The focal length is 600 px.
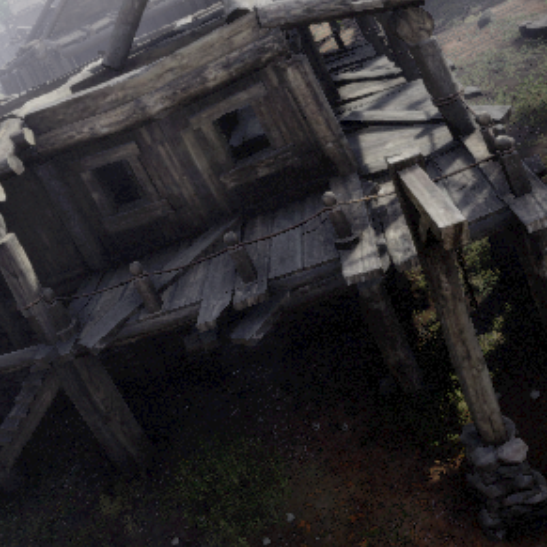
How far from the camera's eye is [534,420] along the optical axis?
874cm

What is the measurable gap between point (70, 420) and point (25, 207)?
14.8 ft

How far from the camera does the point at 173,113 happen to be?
386 inches

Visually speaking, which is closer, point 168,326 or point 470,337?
point 470,337

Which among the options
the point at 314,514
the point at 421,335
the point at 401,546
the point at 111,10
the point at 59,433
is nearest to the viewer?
the point at 401,546

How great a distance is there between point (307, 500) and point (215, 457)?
1.52m

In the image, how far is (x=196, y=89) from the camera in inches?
373

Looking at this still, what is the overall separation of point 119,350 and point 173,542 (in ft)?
13.6

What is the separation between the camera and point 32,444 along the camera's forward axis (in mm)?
11958

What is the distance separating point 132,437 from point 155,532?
5.19 ft

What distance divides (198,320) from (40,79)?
38921 mm

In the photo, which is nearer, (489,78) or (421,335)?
(421,335)

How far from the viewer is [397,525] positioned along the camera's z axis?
7970mm

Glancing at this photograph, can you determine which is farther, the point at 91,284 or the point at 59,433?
the point at 59,433

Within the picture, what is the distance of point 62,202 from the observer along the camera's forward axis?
10494 millimetres

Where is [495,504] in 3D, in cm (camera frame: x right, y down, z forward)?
(247, 258, 726)

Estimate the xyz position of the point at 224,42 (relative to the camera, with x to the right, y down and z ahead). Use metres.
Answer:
(-0.80, -3.67, 9.22)

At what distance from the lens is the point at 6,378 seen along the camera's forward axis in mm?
12480

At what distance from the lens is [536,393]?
8928 mm

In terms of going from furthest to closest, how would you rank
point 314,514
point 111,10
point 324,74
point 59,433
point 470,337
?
point 111,10, point 324,74, point 59,433, point 314,514, point 470,337

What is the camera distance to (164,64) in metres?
9.42

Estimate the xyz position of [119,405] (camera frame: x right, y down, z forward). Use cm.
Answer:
(-257, 213, 988)

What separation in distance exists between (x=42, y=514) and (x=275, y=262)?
597cm
